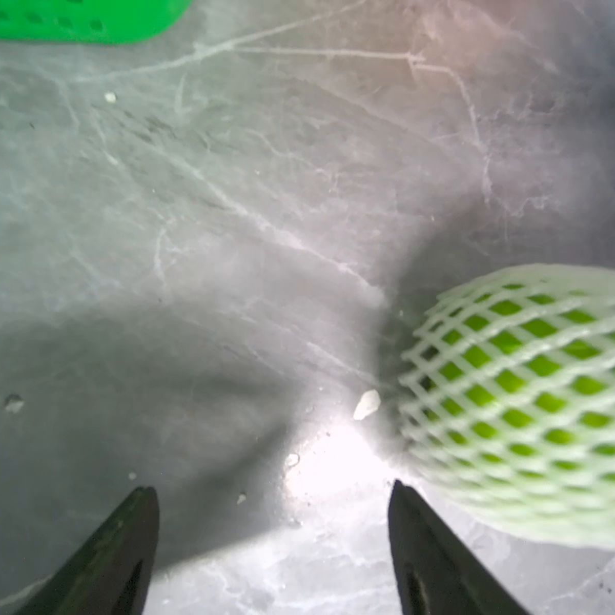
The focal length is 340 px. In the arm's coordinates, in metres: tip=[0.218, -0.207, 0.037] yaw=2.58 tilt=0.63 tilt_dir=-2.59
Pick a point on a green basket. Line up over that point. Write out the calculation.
Green basket: at (73, 24)
Going straight down, the gripper lands at: (257, 471)
Gap right in the image ≈ -0.059 m
Gap up in the image ≈ 0.127 m
Image right, in the arm's axes = (cos(yaw), sin(yaw)) = (cos(2.58), sin(2.58)) = (-0.846, 0.533)
Image up, in the arm's axes = (-sin(yaw), cos(yaw)) = (-0.533, -0.846)
Move = gap right × image right + gap up × image up = -0.059 × (-0.846, 0.533) + 0.127 × (-0.533, -0.846) = (-0.018, -0.139) m
Goal = tip + move = (0.218, -0.207) + (-0.018, -0.139) = (0.200, -0.346) m
Distance to move = √((-0.018)² + (-0.139)²) = 0.140 m
Lined up before moving (within 0.02 m)? 0.140 ≥ 0.02, so no
